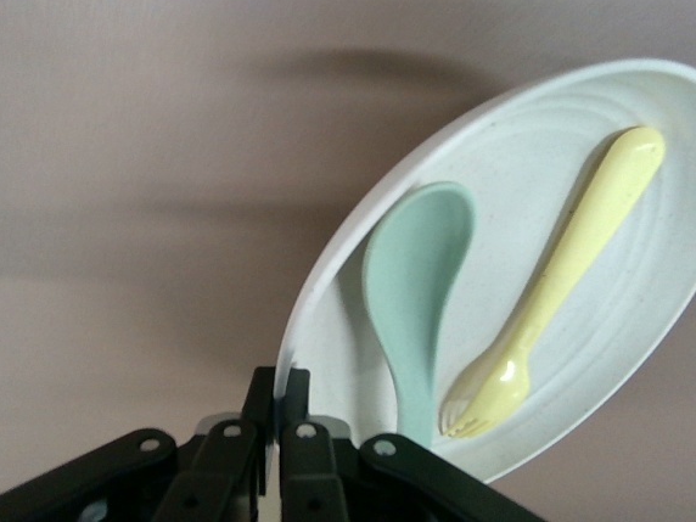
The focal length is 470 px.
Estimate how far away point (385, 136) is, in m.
0.220
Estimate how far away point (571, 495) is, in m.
0.354
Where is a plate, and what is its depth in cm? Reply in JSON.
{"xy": [521, 150], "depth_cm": 14.1}
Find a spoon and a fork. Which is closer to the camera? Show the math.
Spoon: pixel (416, 248), depth ≈ 13.9 cm
Fork: pixel (492, 387), depth ≈ 18.5 cm
Compare the depths: 13.9 < 18.5
Answer: spoon
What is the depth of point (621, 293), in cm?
18.9
